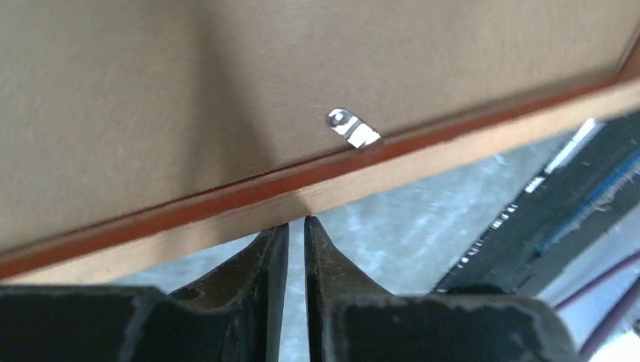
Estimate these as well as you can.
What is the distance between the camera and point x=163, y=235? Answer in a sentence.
The distance between the lens and point x=163, y=235 is 12.1 centimeters.
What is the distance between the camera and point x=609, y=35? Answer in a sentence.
The distance between the lens and point x=609, y=35 is 13.9 centimeters.
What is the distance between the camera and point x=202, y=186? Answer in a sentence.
The distance between the lens and point x=202, y=186 is 12.3 centimeters.
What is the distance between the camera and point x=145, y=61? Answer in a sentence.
The distance between the lens and point x=145, y=61 is 9.2 centimeters.
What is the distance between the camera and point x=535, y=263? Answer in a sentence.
The distance between the lens and point x=535, y=263 is 26.5 centimeters.
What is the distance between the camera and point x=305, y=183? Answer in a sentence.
The distance between the lens and point x=305, y=183 is 12.9 centimeters.
